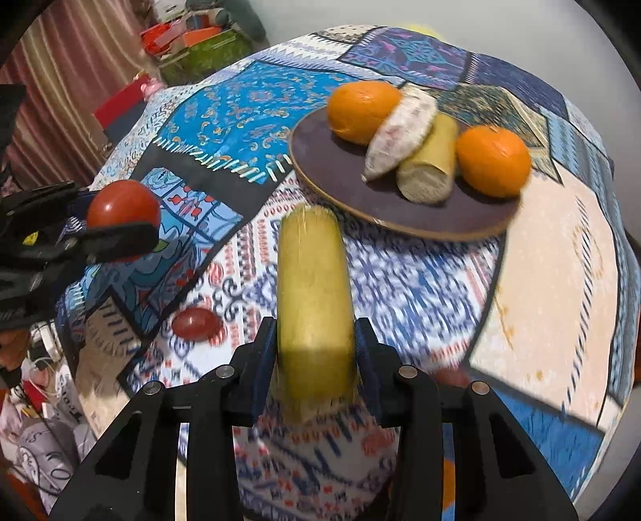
Which of the brown plate at pixel (332, 176) and the small red fruit at pixel (196, 324) is at the greater distance from the camera? Reply in plain English.
Comparing how far the brown plate at pixel (332, 176) and the small red fruit at pixel (196, 324) are from the camera, the farther is the brown plate.
Is point (274, 411) less than 5cm out from the lens? Answer yes or no.
no
Check which of point (348, 446) and point (268, 63) is farther from the camera. Reply in plain English.
Of the pair point (348, 446) and point (268, 63), the one farther out is point (268, 63).
